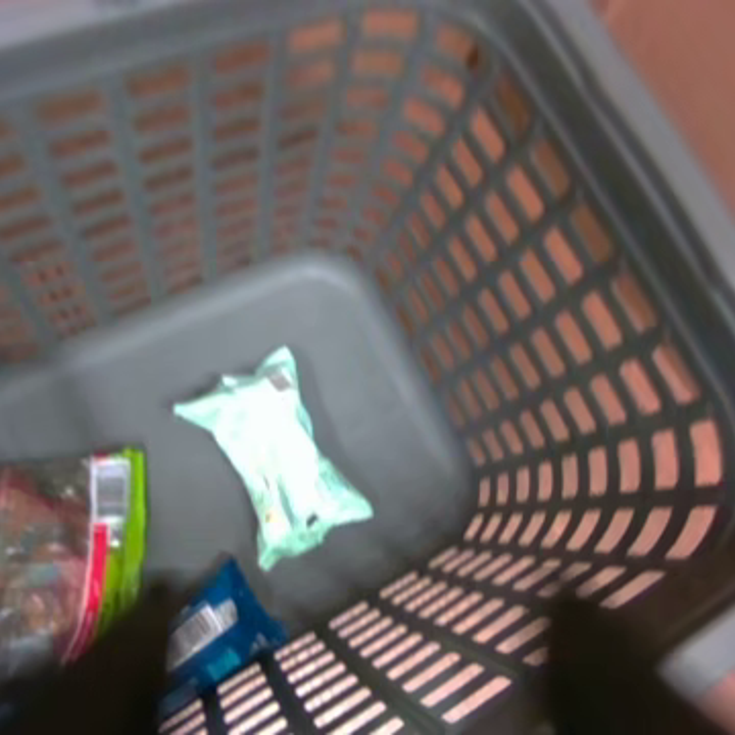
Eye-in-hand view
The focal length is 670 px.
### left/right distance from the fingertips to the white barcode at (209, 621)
I'd say 8.0 centimetres left.

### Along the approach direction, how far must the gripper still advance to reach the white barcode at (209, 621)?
About 20.2 centimetres along the axis.

